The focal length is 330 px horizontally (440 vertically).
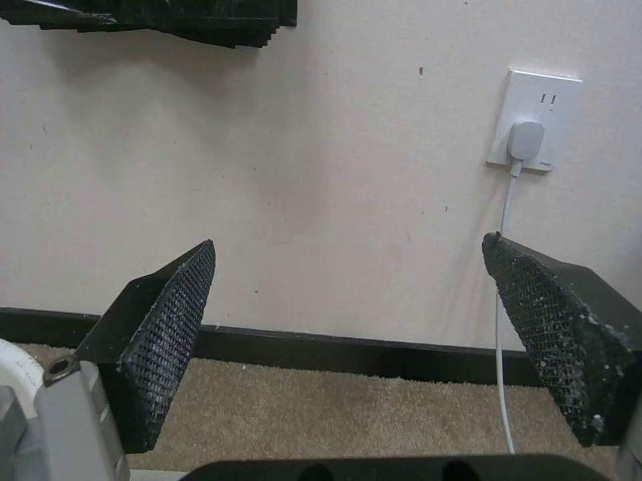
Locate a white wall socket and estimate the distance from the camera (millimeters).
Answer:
(533, 116), 386 millimeters

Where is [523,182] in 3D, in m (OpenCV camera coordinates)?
(0.265, -0.057, 0.422)

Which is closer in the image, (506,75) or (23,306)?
(506,75)

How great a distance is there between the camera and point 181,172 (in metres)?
0.441

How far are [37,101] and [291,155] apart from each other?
32.8cm

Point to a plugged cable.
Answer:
(499,347)

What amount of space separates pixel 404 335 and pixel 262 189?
0.287 metres

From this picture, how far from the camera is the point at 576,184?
1.384 ft

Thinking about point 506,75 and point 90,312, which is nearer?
point 506,75

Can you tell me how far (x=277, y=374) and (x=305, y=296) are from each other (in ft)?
0.371

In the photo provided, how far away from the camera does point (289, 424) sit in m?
0.477

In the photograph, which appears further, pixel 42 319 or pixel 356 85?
pixel 42 319

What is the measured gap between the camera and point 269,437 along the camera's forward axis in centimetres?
46.2

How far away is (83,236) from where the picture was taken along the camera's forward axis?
1.582 ft

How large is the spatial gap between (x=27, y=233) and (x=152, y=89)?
0.280 meters

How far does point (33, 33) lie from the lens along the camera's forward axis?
1.243 feet

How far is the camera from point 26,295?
1.723 feet

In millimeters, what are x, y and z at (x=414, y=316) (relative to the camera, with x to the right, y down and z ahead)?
(147, 91, 516)

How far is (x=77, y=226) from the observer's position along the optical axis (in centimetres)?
47.7
